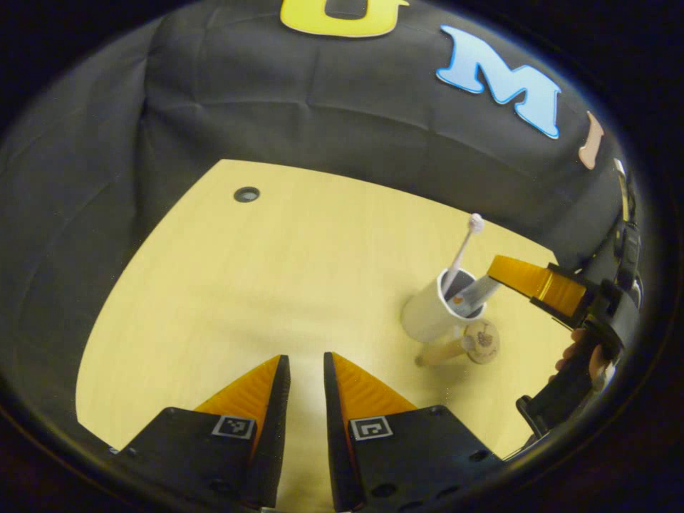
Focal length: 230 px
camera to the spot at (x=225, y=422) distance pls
5.3 cm
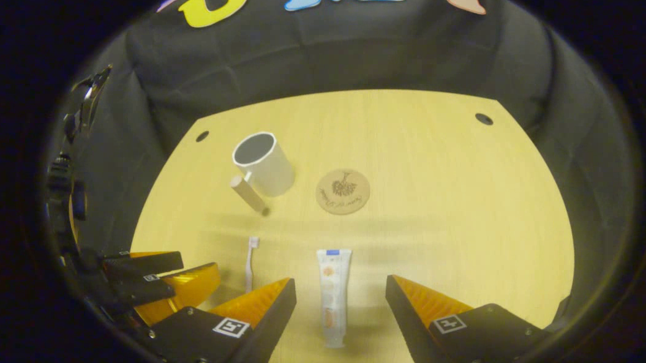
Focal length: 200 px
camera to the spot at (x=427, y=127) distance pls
39.9 cm
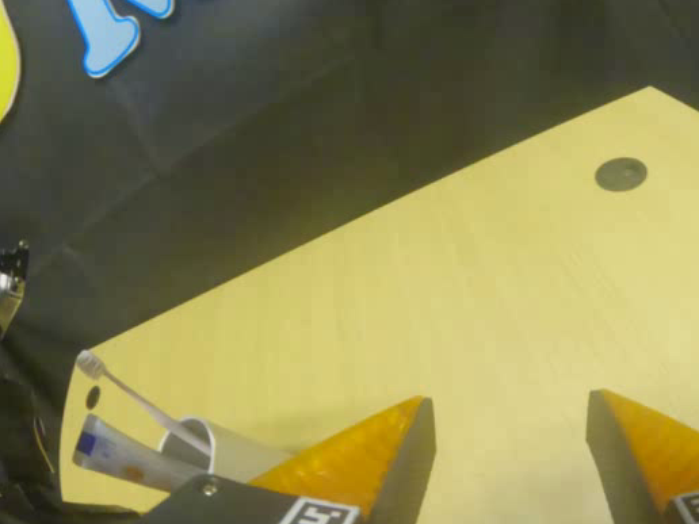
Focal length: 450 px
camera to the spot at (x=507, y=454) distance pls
23.8 cm
